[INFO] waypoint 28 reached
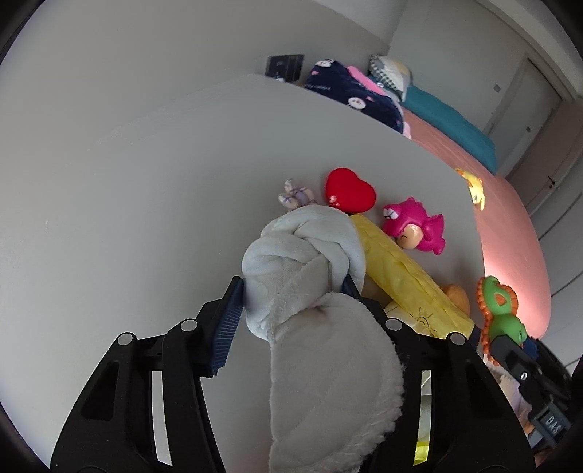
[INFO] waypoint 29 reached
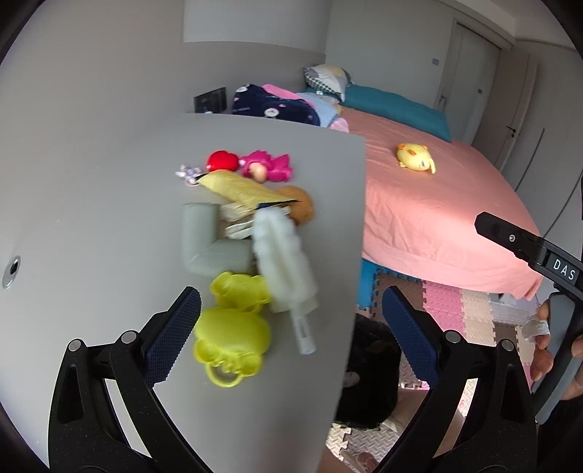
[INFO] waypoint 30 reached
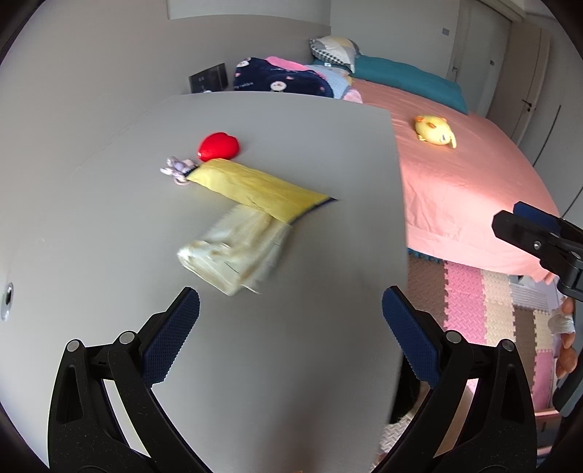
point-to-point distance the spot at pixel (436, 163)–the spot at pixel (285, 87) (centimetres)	64.8
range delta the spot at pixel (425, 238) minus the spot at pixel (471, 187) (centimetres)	22.2
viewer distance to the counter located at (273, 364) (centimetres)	11.8
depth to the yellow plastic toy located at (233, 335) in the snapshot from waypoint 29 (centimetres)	12.9
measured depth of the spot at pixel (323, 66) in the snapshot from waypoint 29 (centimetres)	162.5
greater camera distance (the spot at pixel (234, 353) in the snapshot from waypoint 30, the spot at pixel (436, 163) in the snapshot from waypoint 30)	spot at pixel (436, 163) in the snapshot from waypoint 30
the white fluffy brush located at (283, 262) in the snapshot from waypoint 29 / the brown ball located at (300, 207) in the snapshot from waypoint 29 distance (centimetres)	8.2
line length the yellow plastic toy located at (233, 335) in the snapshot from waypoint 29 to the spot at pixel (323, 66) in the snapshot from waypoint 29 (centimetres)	219.5
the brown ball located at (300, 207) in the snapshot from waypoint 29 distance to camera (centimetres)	22.6
